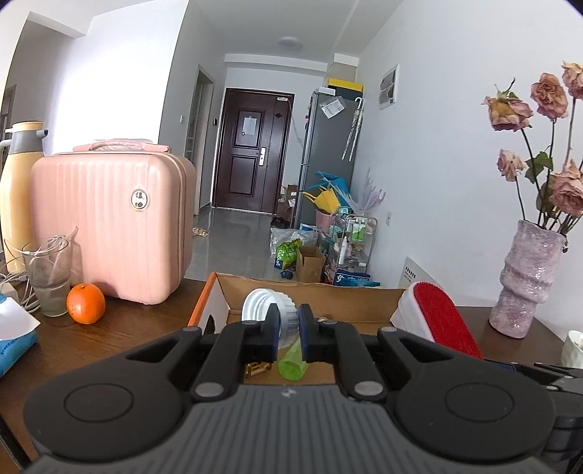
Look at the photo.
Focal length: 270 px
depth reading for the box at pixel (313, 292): 42.5 centimetres
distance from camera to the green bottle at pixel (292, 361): 29.8 centimetres
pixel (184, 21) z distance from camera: 192.8 centimetres
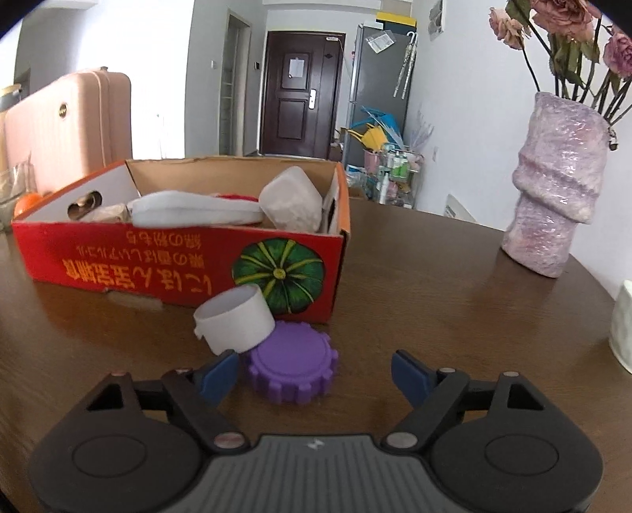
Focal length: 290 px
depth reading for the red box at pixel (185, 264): 18.2 centimetres
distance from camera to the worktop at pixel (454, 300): 25.2 centimetres
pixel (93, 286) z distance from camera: 20.1 centimetres
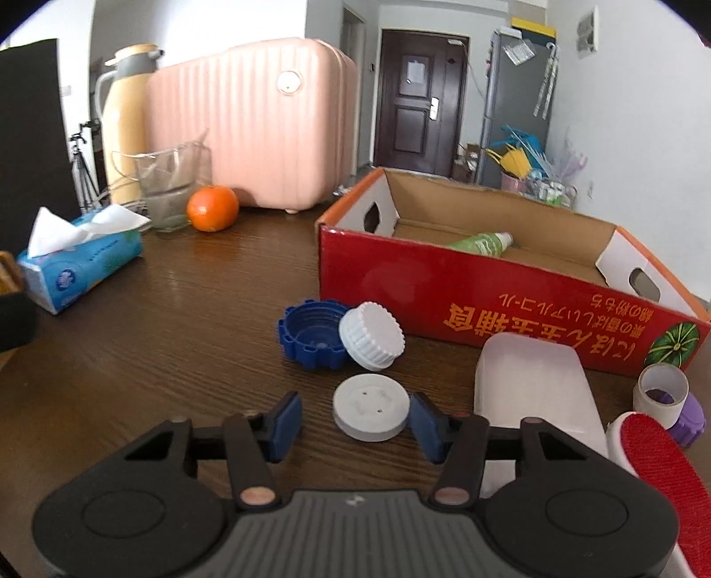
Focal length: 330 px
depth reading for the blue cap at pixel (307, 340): 20.2 centimetres
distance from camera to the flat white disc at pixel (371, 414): 16.4 centimetres
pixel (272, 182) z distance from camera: 38.5 centimetres
